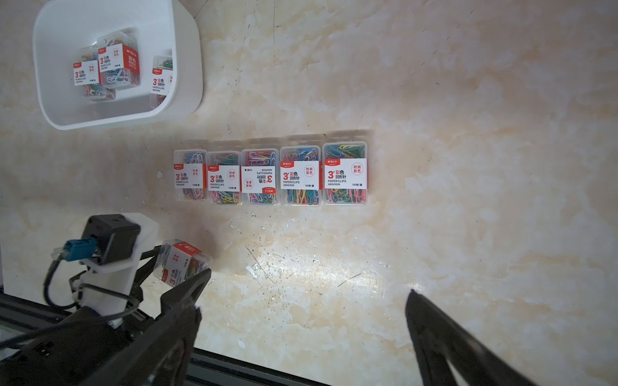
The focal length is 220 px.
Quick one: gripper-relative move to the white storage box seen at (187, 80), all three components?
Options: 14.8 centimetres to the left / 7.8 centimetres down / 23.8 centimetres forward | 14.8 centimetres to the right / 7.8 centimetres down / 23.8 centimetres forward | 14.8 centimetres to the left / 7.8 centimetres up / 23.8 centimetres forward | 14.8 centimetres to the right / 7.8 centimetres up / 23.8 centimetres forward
14.8 centimetres to the left / 7.8 centimetres up / 23.8 centimetres forward
